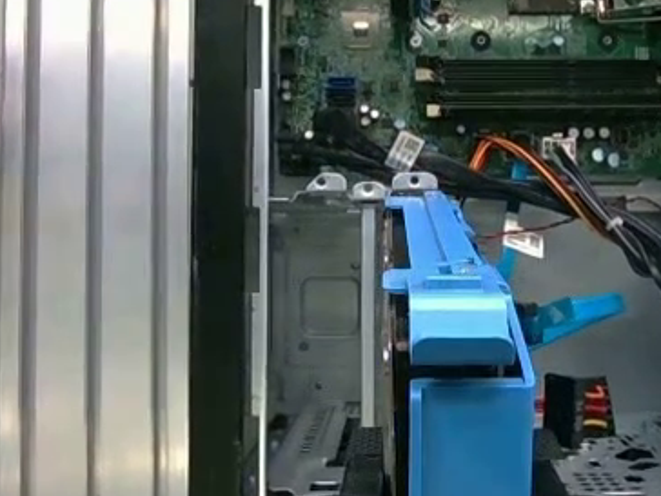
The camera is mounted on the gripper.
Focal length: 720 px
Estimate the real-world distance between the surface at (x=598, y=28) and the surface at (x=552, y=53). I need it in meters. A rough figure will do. 0.03 metres
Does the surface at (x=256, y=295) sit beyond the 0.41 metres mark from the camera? no
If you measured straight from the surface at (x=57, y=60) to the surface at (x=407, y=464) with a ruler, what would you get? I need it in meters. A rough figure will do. 0.41 metres
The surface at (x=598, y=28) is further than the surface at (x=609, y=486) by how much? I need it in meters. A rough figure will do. 0.07 metres
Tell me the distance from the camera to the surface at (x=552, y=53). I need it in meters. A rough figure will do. 0.41 metres
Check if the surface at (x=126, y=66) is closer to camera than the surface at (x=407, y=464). no
